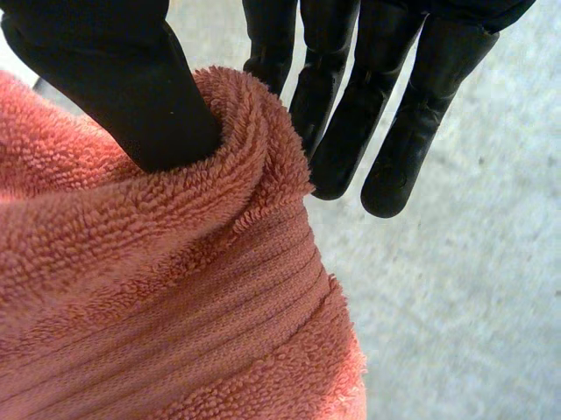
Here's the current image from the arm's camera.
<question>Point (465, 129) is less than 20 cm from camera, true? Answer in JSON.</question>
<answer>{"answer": false}</answer>
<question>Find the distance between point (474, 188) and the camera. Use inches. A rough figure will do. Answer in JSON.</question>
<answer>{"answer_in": 23}</answer>
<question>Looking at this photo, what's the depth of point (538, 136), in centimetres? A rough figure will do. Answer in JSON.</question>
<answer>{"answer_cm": 58}</answer>
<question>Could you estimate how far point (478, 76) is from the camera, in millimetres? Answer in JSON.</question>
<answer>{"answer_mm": 607}</answer>
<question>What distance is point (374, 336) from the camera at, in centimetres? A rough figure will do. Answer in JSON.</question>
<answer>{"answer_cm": 61}</answer>
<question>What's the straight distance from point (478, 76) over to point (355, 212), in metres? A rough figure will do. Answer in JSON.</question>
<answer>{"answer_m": 0.32}</answer>
